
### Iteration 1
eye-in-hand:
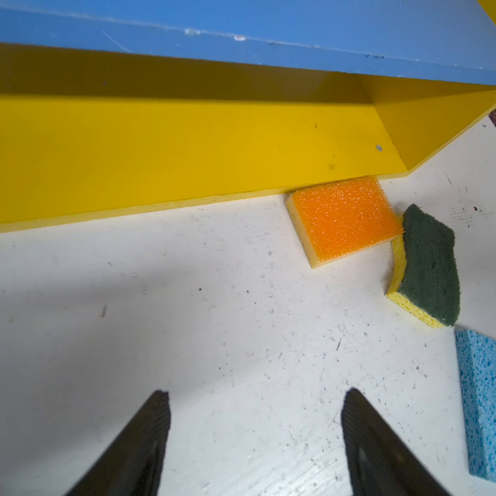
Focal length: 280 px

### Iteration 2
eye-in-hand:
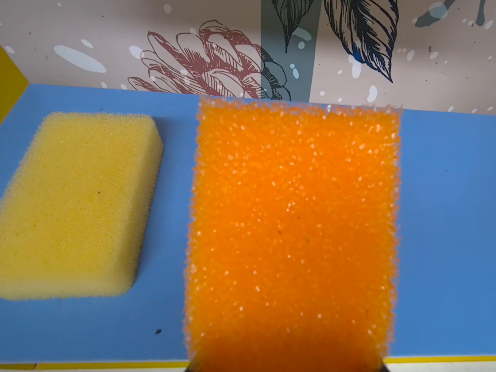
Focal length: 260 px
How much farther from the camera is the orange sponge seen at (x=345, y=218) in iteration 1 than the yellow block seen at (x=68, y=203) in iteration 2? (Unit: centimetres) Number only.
12.7
